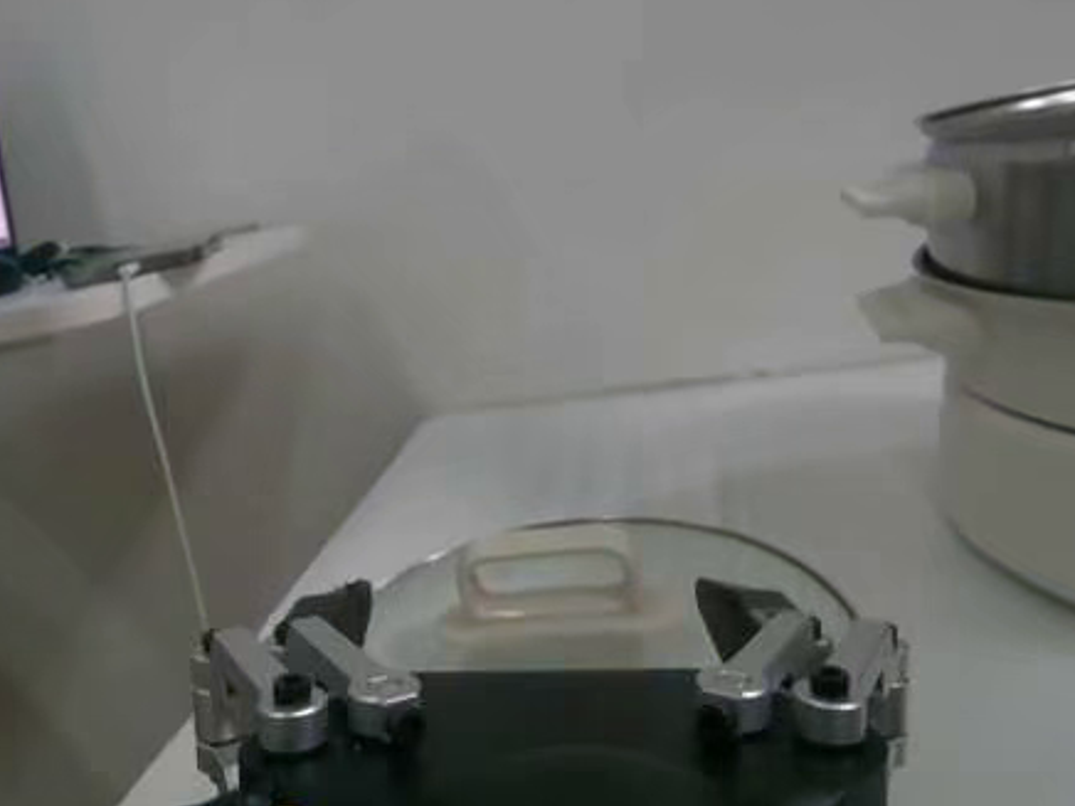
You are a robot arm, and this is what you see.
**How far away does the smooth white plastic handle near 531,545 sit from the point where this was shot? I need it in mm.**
Roughly 377 mm from the viewpoint.

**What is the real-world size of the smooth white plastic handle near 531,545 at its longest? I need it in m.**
Around 0.088 m, longest side.

